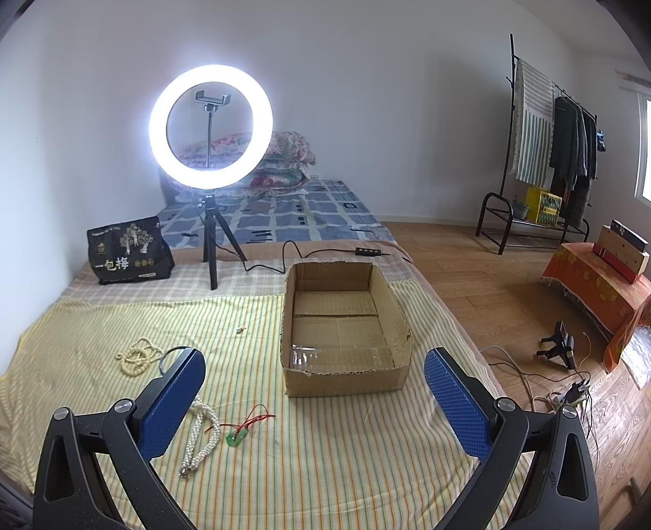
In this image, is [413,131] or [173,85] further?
[413,131]

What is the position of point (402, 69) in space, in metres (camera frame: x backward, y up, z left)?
(-1.379, 1.351, -0.545)

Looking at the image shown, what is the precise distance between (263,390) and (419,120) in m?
1.894

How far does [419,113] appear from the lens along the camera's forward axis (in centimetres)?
154.8

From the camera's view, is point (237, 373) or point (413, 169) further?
point (413, 169)

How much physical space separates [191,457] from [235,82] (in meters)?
0.587

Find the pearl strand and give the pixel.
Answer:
(200, 433)

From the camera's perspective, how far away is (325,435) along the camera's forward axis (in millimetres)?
269

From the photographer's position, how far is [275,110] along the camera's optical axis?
4.787 ft

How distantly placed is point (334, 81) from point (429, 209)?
3.893 feet

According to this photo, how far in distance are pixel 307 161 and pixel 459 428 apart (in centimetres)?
128.5

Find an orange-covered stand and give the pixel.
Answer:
[601,284]

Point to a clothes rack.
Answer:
(506, 216)

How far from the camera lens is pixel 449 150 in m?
1.695

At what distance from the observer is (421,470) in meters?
0.220

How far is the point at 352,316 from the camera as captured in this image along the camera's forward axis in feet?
1.518

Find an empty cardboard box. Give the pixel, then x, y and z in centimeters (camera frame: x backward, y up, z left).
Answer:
(342,327), at (-43.6, -10.6, -2.9)

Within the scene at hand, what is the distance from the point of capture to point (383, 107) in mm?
1518

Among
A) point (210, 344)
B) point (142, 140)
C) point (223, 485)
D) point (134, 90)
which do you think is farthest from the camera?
point (142, 140)

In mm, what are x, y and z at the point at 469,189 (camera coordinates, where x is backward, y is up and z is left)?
(-1864, 625, -1187)

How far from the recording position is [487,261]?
57.27 inches
